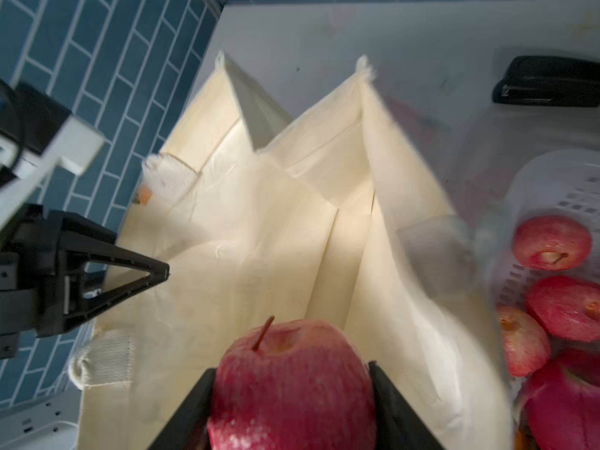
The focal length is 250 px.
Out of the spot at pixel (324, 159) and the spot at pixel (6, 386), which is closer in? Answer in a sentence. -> The spot at pixel (324, 159) is in front.
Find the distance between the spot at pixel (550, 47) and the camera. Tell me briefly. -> 348 millimetres or so.
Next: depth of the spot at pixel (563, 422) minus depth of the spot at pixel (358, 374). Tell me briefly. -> Looks like 140 millimetres.
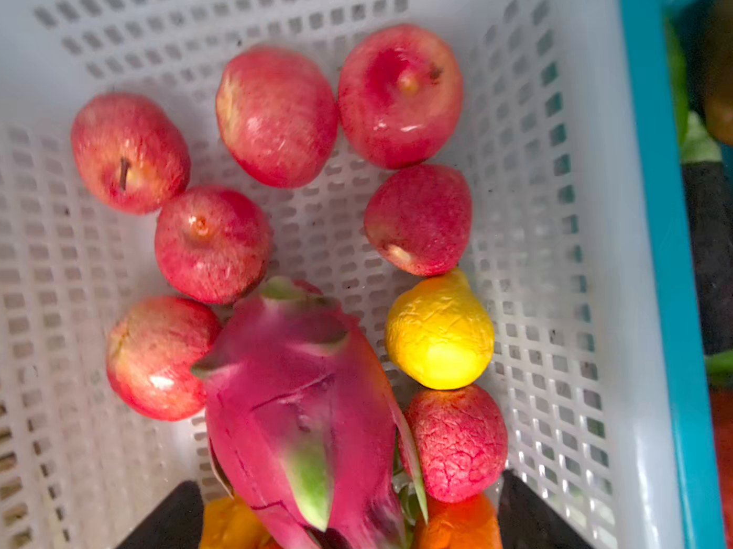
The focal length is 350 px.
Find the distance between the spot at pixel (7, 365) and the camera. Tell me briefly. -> 139 millimetres or so.
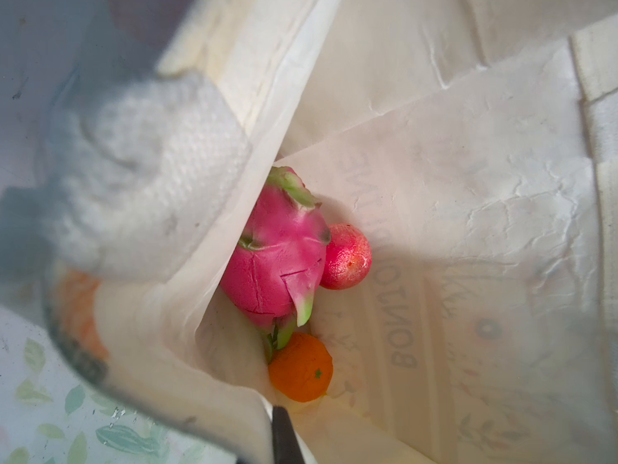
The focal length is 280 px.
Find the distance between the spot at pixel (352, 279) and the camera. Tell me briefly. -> 244 millimetres or so.
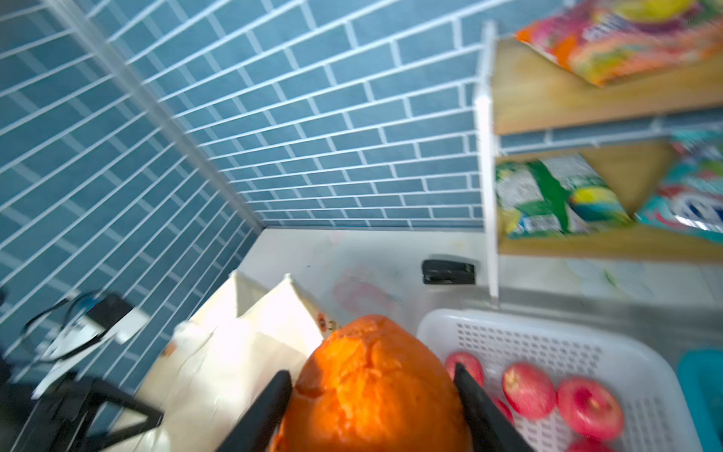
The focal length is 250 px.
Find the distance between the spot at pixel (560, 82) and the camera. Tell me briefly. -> 238 millimetres or so.
